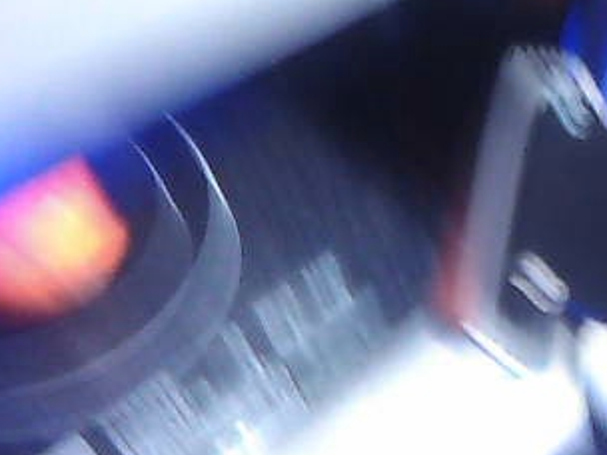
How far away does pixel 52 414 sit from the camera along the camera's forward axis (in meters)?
0.360

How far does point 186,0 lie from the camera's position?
0.535 feet

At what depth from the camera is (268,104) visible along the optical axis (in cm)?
44.6

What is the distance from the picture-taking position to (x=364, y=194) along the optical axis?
0.421m

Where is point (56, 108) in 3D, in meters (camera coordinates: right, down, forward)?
(-0.038, -0.019, 0.150)

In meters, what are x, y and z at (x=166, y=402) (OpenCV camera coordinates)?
(-0.050, 0.065, 0.364)

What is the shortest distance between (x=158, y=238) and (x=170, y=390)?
2.71 inches

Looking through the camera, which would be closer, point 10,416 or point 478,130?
point 478,130

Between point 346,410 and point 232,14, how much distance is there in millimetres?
240

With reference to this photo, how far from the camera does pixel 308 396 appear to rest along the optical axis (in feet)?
1.216

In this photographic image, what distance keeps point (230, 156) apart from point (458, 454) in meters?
0.167

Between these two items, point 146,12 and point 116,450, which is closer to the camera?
point 146,12

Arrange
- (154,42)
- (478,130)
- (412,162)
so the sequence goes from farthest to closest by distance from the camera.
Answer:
(412,162), (478,130), (154,42)

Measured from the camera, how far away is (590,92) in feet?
0.626

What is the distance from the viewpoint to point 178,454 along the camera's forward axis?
355mm

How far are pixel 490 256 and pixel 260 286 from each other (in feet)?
0.742

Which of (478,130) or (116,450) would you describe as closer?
(478,130)

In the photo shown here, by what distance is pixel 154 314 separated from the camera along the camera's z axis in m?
0.384

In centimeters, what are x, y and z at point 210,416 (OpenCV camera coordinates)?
(-3.4, 7.1, 36.2)

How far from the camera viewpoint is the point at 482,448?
386 millimetres

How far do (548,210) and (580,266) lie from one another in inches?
0.53

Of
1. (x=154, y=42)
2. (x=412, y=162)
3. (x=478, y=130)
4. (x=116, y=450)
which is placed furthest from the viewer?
(x=412, y=162)

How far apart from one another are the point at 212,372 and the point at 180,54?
0.232 metres
